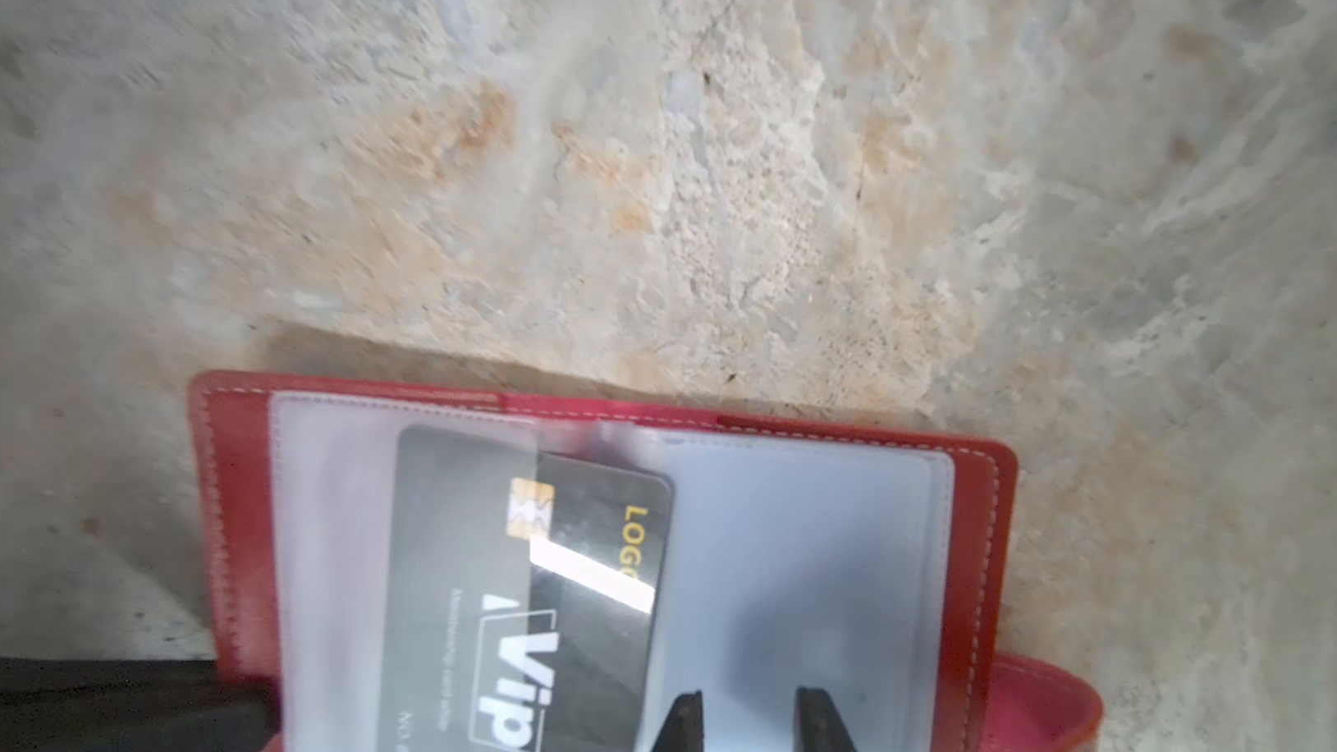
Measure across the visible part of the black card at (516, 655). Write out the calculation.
True span: about 5.6 cm
Endpoints: (384, 638), (644, 672)
Span in the image = sqrt((644 - 384)^2 + (672 - 638)^2) = 262 px
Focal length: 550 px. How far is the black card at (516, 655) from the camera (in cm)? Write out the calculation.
Distance = focal length * true span / span in the image = 550 * 5.6 / 262 = 11.8 cm
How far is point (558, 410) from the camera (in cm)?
11.1
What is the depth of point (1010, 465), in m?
0.111
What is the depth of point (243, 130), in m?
0.116
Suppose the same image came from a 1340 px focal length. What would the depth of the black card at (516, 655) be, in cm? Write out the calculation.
Distance = focal length * true span / span in the image = 1340 * 5.6 / 262 = 28.6 cm
